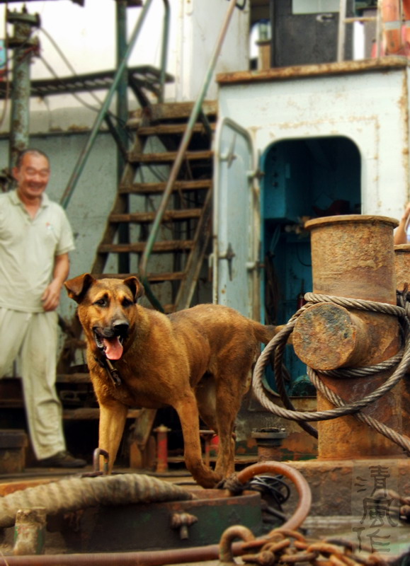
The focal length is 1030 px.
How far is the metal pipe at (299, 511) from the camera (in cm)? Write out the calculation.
Edge pixels: (251, 465), (299, 527)
Real size: about 31.3 cm
Apparent size = sqrt((299 - 251)^2 + (527 - 465)^2) = 78 px
Distance from the camera = focal length * real size / apparent size = 1030 * 31.3 / 78 = 413.3 cm
